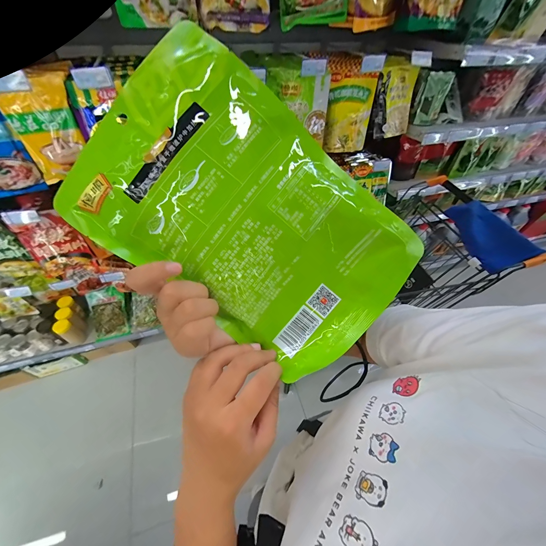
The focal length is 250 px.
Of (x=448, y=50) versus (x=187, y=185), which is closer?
(x=187, y=185)

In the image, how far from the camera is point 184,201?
208 millimetres

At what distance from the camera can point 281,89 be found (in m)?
0.86

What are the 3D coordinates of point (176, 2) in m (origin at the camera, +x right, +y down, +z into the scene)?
(-0.232, -0.653, 0.613)

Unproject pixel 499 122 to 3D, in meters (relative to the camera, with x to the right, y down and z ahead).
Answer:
(0.969, -0.641, 1.084)

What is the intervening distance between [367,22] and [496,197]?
4.454 ft

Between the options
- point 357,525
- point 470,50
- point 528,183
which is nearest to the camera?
point 357,525

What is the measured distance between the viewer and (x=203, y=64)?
20.8 cm

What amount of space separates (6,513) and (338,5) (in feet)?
8.08

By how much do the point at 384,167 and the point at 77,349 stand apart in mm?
1792

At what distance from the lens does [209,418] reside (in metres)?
0.19

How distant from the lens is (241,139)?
21.1 cm

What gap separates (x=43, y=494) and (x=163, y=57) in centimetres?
207.6

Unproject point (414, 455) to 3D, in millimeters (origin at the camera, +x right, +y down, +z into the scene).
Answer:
(100, 129, 179)

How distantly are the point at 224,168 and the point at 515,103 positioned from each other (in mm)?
1574

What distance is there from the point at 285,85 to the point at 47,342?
1584 mm

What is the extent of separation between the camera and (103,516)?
138.3 cm

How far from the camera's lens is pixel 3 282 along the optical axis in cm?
114.9

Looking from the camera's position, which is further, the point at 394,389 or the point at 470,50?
the point at 470,50

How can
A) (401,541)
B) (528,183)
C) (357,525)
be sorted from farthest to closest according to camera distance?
(528,183) → (357,525) → (401,541)

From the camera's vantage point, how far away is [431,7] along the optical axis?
0.71 m

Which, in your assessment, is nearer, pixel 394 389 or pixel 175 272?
pixel 175 272

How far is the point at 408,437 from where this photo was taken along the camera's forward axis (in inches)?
7.50
